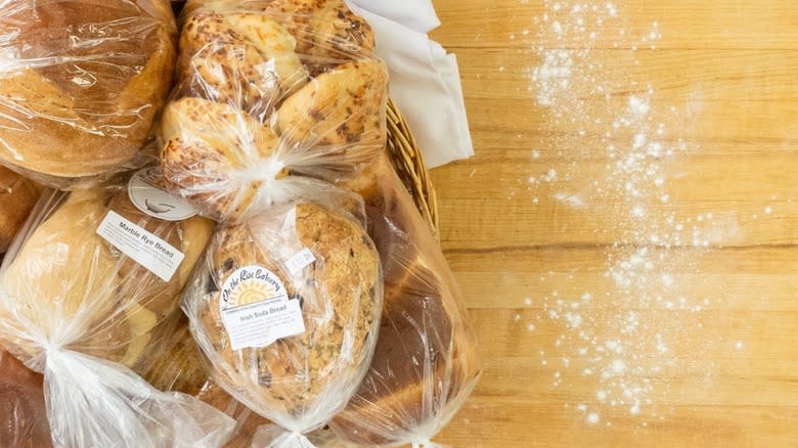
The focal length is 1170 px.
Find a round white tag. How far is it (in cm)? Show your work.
Position in the image: (157, 196)
Endpoints: (131, 177), (187, 218)
Apparent size = √((187 − 131)² + (218 − 177)²) = 69 px
Real size ≈ 5.7 cm
Distance = focal length × real size ÷ apparent size = 1170 × 5.7 ÷ 69 = 96.7 cm
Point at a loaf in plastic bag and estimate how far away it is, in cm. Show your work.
Position in the image: (409, 328)
Endpoints: (385, 157), (413, 445)
Apparent size = √((413 − 385)² + (445 − 157)²) = 289 px
Real size ≈ 23.8 cm
Distance = focal length × real size ÷ apparent size = 1170 × 23.8 ÷ 289 = 96.4 cm
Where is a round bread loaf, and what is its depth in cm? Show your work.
Position in the image: (320, 302)
Endpoints: (281, 422), (306, 204)
Apparent size = √((306 − 281)² + (422 − 204)²) = 219 px
Real size ≈ 17.1 cm
Distance = focal length × real size ÷ apparent size = 1170 × 17.1 ÷ 219 = 91.4 cm
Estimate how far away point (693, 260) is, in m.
1.173
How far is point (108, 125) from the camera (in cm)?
90.6
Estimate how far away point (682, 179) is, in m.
1.173
